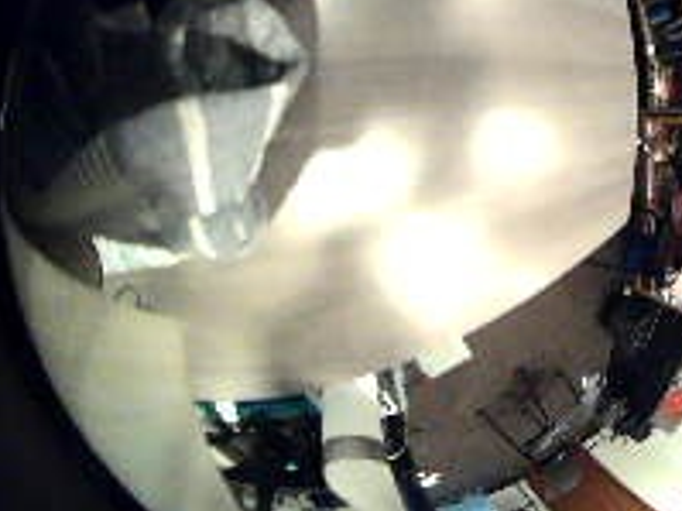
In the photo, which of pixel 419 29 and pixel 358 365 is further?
pixel 358 365

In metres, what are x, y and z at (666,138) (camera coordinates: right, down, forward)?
(1.976, -0.561, 0.597)

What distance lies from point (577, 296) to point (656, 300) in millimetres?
771

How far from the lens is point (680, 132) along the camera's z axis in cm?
51.1

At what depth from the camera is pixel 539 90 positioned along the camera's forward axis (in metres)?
0.19

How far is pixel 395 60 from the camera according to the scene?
0.20 metres

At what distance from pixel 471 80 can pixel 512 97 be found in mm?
56

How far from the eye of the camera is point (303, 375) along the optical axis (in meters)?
0.37

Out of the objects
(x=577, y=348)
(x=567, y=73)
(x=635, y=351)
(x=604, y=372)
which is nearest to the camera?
(x=567, y=73)

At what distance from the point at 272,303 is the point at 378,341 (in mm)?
133

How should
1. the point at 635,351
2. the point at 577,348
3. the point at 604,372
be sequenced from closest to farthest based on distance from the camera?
1. the point at 635,351
2. the point at 577,348
3. the point at 604,372

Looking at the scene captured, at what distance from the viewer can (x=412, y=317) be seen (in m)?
0.32

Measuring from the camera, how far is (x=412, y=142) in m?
0.23

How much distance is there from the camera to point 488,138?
0.22m

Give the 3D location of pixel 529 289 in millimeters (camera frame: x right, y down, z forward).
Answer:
(250, 67, 306)

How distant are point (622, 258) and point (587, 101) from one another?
1841mm

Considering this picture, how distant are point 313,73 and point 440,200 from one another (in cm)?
18.2

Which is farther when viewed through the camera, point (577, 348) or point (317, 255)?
point (577, 348)

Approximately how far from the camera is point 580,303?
4.114ft

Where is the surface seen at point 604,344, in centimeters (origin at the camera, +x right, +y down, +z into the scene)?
(203.8, 102.1, 148.3)

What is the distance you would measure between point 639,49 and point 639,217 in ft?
4.12

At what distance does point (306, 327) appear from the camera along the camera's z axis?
33.5cm

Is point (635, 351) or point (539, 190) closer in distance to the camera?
point (539, 190)
